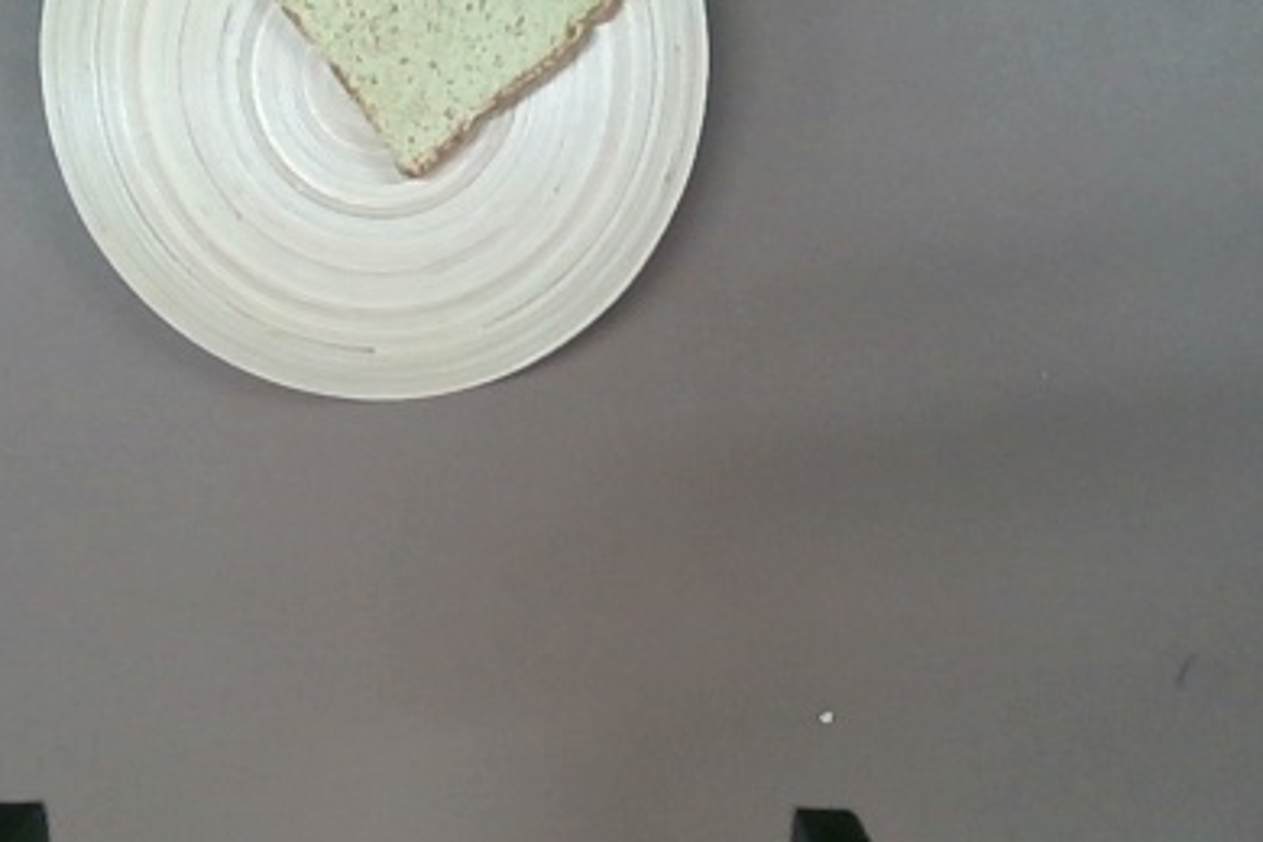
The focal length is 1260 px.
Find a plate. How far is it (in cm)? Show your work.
Location: (225, 170)
Edges: (43, 53), (707, 53)
Span in pixels = 707 - 43 = 664 px
Real span ≈ 29.7 cm
Distance = focal length × real span / span in pixels = 1260 × 29.7 / 664 = 56.4 cm
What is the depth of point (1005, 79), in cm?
59.9
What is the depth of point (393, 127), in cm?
57.9
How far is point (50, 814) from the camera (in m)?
0.675
